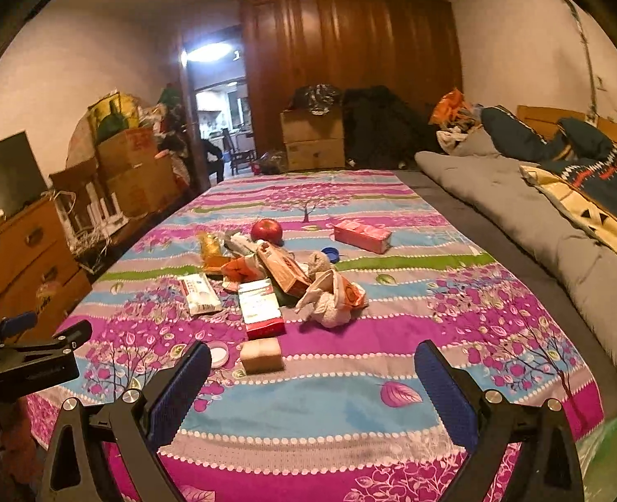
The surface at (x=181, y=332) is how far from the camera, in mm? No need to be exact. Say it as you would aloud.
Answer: Three hundred fifty millimetres.
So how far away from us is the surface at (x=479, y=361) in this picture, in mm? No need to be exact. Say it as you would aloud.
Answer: Two hundred sixty-three millimetres.
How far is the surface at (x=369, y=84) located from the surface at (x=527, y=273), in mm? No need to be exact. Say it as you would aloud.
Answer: One thousand nine hundred eighty-two millimetres.
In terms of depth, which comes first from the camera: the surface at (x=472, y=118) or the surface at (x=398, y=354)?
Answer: The surface at (x=398, y=354).
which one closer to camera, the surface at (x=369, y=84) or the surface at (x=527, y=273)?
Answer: The surface at (x=527, y=273).
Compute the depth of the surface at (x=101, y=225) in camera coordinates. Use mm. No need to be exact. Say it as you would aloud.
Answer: One thousand one hundred forty-three millimetres.
